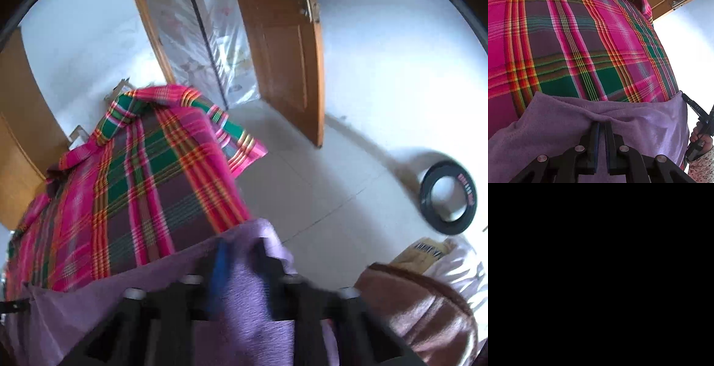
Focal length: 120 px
What distance is the lilac fleece cloth near column 556, row 125 from the camera at?
[a] 143 mm [b] 100 mm
Answer:
[b] 100 mm
Give me the range from the camera to the spot at column 652, row 91.
[a] 117 mm [b] 60 mm [c] 440 mm [d] 227 mm
Answer:
[d] 227 mm
Seen from the camera, which is farther off, the spot at column 500, row 62 or the spot at column 589, row 30?
[a] the spot at column 500, row 62 [b] the spot at column 589, row 30
Answer:
[b] the spot at column 589, row 30
Which is more close to camera, the spot at column 693, row 126 or the spot at column 533, row 108?
[a] the spot at column 533, row 108 [b] the spot at column 693, row 126
Answer:
[a] the spot at column 533, row 108
Please report the distance between the lens and the spot at column 576, row 121.
[a] 112 mm [b] 169 mm
Answer:
[a] 112 mm
Estimate how far from the lens the spot at column 561, row 134 is.
[a] 199 mm [b] 394 mm [c] 51 mm [d] 101 mm
Answer:
[d] 101 mm
